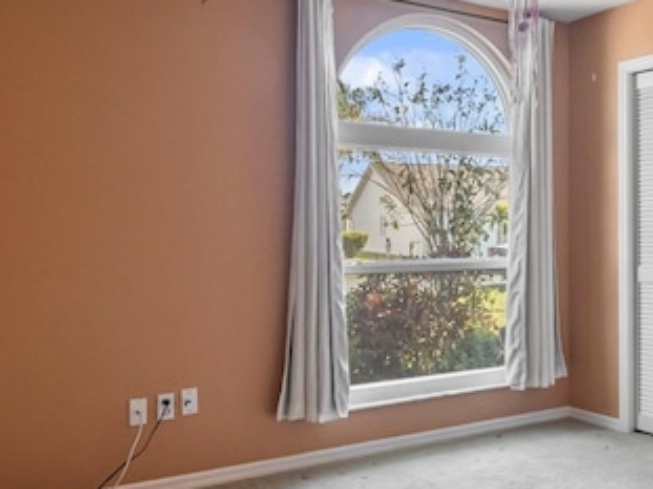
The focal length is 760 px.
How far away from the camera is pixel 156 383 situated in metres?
3.49

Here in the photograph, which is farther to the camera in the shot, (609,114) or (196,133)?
(609,114)

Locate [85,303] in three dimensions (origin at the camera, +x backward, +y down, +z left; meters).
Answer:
(-3.36, 0.24, 0.98)

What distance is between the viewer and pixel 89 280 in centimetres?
337

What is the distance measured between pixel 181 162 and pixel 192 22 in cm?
63

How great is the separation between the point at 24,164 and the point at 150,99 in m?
0.57

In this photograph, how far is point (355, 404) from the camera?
12.9 ft

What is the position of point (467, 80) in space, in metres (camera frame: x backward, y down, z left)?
(-4.30, -0.95, -0.81)

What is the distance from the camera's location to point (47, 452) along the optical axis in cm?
330

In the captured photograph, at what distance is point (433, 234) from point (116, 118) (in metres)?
1.75

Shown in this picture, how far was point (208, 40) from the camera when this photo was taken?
3.58m

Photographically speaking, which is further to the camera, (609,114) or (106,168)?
(609,114)

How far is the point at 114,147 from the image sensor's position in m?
3.41

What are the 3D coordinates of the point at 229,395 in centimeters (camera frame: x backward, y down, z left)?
(-364, 70, 43)

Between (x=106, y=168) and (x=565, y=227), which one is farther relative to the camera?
(x=565, y=227)

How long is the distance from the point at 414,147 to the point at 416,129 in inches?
4.1

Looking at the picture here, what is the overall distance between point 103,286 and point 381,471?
59.8 inches

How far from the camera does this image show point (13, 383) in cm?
325

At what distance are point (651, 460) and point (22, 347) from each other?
9.57 feet

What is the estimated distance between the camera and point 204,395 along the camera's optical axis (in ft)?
11.8

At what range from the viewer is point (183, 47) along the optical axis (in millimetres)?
3527
